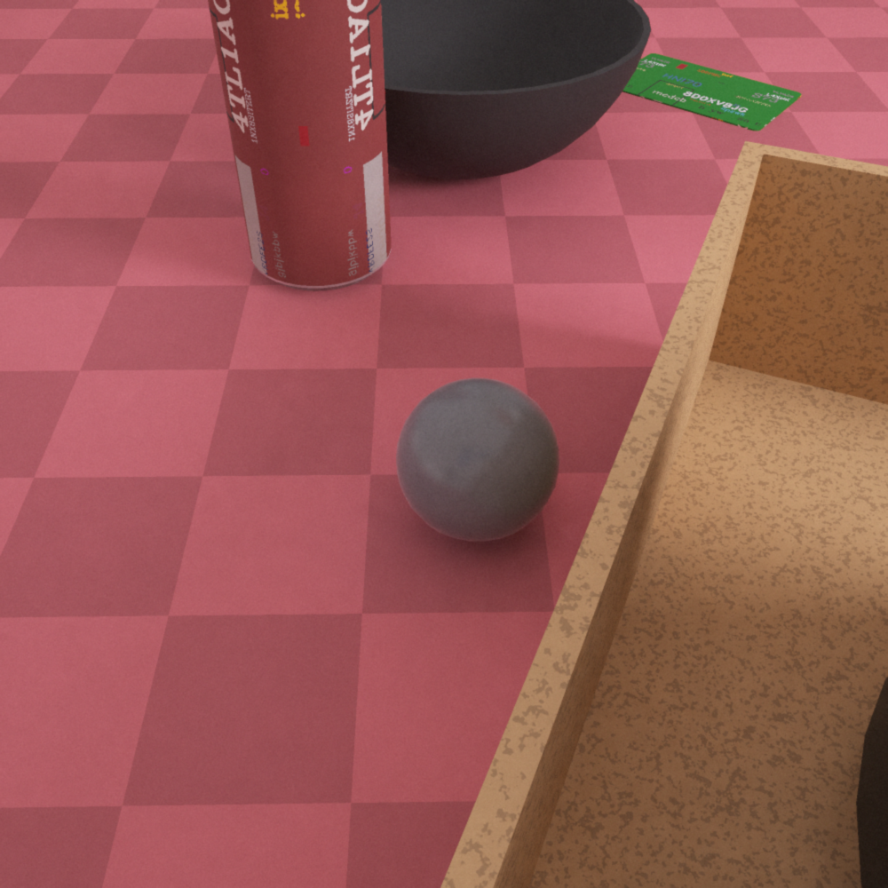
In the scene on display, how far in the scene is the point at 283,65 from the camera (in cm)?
26.9

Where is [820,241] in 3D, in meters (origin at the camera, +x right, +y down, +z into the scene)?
(0.107, -0.058, 0.256)

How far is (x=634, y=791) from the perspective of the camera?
192 millimetres

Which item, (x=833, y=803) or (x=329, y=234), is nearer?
(x=833, y=803)

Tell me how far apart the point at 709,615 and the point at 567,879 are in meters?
0.07

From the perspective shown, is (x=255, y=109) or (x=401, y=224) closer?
(x=255, y=109)

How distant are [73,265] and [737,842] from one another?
0.29 metres

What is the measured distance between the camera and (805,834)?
185 millimetres

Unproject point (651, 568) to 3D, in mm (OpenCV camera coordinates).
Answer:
(54, 32, 235)

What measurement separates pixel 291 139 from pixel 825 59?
13.52 inches

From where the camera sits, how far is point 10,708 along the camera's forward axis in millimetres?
209

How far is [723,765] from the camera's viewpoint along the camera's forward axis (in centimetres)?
19.6

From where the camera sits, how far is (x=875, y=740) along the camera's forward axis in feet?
0.55

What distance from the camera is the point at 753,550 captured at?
23.9 centimetres

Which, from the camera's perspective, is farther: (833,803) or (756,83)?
(756,83)

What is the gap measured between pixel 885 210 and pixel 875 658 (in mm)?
119

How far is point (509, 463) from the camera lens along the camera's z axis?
8.54 inches

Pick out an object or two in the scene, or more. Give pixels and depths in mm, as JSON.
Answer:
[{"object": "ball", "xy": [477, 459], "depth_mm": 216}]
